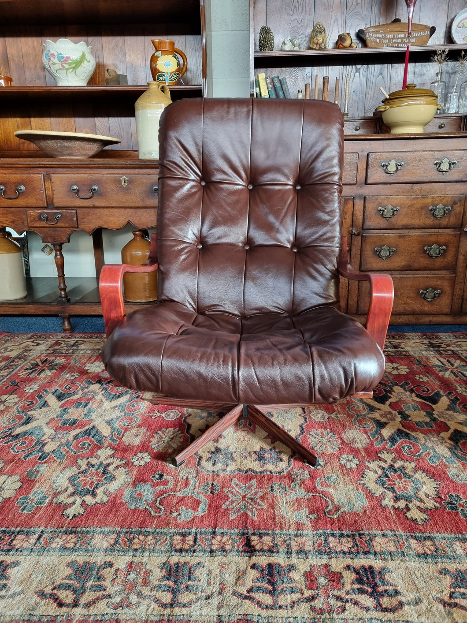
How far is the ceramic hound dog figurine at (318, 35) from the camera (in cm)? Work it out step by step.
Edges: (318, 22), (318, 49)
Real size ≈ 13.4 cm
Apparent size = 49 − 22 = 27 px
Focal length ≈ 450 px
Distance = focal length × real size / apparent size = 450 × 13.4 / 27 = 223.3 cm
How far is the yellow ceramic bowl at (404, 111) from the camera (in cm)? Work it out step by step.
Edges: (387, 126), (434, 93)
Real size ≈ 26.4 cm
Apparent size = √((434 − 387)² + (126 − 93)²) = 57 px
Distance = focal length × real size / apparent size = 450 × 26.4 / 57 = 208.4 cm
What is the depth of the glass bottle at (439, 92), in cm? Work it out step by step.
Edges: (441, 73), (437, 113)
Real size ≈ 20.4 cm
Apparent size = √((441 − 437)² + (113 − 73)²) = 40 px
Distance = focal length × real size / apparent size = 450 × 20.4 / 40 = 229.5 cm
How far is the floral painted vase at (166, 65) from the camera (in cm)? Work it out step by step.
Edges: (168, 39), (168, 85)
Real size ≈ 22.2 cm
Apparent size = 85 − 39 = 46 px
Distance = focal length × real size / apparent size = 450 × 22.2 / 46 = 217.2 cm
